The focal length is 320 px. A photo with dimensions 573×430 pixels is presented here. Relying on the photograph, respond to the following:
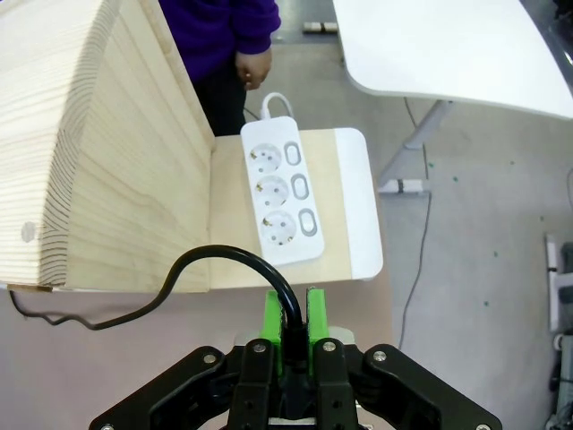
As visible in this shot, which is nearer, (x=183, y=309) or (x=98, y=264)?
(x=98, y=264)

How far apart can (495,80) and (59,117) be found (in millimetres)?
721

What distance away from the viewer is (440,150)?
1.466m

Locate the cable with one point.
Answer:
(224, 251)

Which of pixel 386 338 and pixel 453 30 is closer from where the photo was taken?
pixel 386 338

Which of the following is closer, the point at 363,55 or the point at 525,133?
the point at 363,55

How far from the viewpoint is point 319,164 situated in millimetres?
408

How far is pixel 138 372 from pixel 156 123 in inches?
14.11

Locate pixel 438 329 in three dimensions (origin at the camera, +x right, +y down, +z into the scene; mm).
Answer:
(672, 474, 1275)

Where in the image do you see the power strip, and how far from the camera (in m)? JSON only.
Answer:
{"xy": [282, 202], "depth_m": 0.356}

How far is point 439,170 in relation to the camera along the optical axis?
144.1cm

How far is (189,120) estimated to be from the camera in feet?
0.997

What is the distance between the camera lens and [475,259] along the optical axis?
134.1cm

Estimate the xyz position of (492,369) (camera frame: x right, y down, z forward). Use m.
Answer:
(0.995, 0.711, 1.222)

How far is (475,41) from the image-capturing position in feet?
1.803

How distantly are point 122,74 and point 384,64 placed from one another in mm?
503

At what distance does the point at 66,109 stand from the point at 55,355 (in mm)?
477

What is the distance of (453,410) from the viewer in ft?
0.227

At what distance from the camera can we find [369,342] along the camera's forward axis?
0.410m
